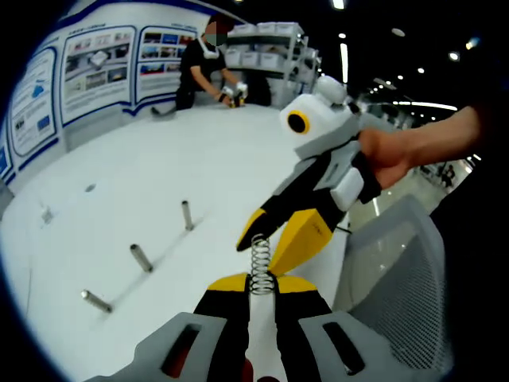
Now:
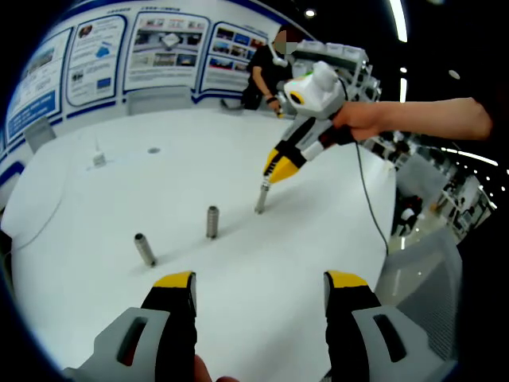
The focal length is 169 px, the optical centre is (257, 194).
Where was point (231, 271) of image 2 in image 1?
[173, 302]
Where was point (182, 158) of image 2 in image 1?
[115, 189]
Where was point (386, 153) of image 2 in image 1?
hidden
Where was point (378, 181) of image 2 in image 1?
hidden
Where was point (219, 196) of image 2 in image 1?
[151, 221]
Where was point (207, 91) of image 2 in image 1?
[143, 100]
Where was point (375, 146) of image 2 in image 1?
hidden
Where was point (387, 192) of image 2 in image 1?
hidden
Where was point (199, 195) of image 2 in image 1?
[132, 226]
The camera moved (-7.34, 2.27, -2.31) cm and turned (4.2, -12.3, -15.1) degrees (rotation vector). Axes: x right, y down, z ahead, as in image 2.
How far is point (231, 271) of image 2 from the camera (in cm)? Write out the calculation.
Match in image 1: (173, 302)
Lens distortion: too large to triangulate
Estimated depth ≈ 20.6 cm
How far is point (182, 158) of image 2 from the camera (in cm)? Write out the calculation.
Match in image 1: (115, 189)
Lens distortion: too large to triangulate
Estimated depth ≈ 40.6 cm
